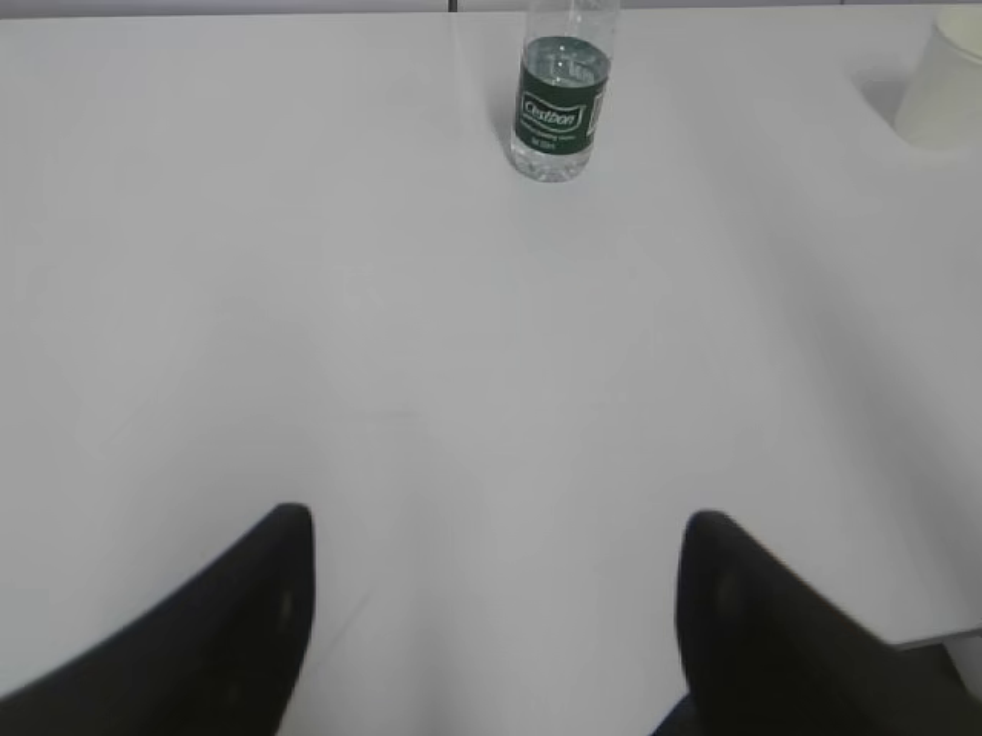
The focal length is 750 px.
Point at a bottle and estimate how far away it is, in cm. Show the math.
Position in the image: (562, 89)
Opposite edges: (518, 83), (603, 94)
Size in the image = √((603 − 518)² + (94 − 83)²) = 86 px
Physical size ≈ 5.5 cm
Depth = focal length × physical size ÷ size in the image = 750 × 5.5 ÷ 86 = 48.0 cm
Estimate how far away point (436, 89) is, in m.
0.590
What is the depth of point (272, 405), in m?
0.394
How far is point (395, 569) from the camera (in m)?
0.343
